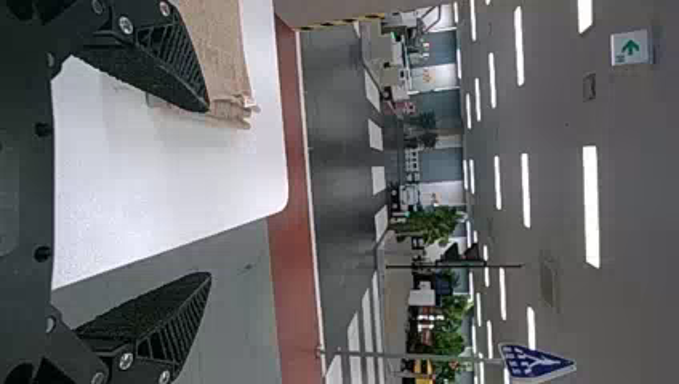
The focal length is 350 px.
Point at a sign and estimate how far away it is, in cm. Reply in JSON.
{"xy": [630, 44], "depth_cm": 250.3}
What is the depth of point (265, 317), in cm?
218.6
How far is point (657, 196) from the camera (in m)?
2.573
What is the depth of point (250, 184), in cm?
47.3
